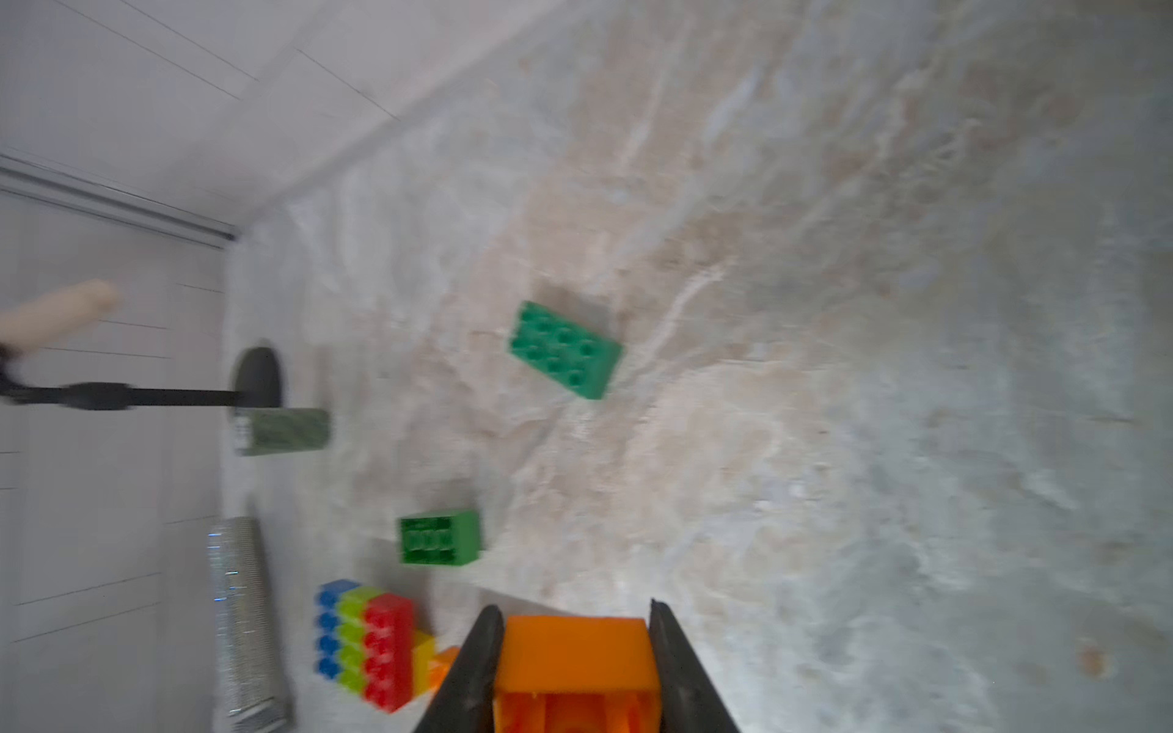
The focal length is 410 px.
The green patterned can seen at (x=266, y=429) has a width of 1.5 in.
